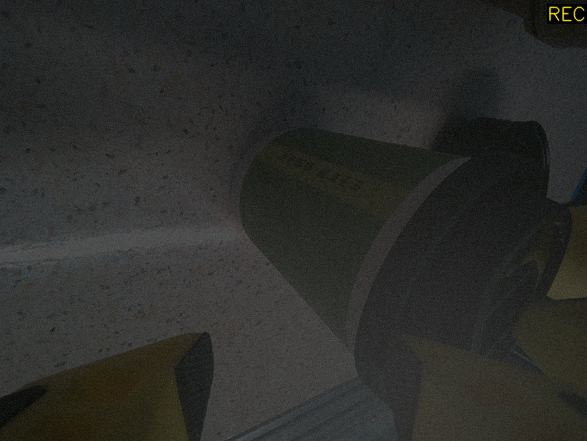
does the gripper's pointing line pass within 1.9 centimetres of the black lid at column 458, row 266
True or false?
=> false
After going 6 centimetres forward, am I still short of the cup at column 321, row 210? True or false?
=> false
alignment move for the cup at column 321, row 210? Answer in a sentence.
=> Depth aside, aligning with the cup at column 321, row 210 needs a move of 0.7 centimetres right and 2.2 centimetres up.
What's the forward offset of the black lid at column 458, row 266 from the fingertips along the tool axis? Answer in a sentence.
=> The approach depth from the fingertips to the black lid at column 458, row 266 is about 0.7 centimetres.
